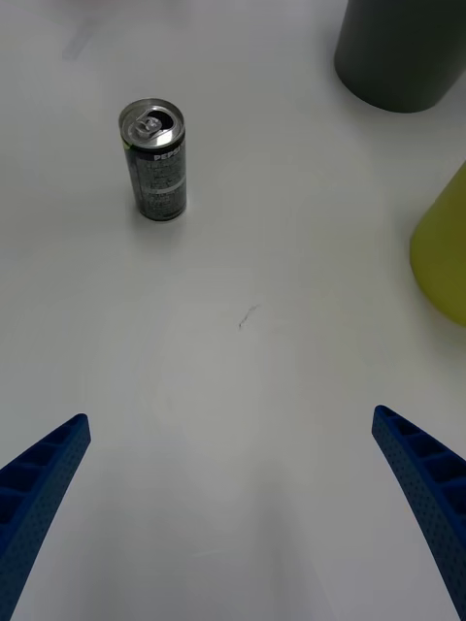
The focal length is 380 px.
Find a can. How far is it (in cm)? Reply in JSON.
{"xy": [154, 146], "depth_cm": 29.3}
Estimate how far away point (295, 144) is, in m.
0.441
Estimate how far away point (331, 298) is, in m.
0.376
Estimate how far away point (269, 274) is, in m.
0.377
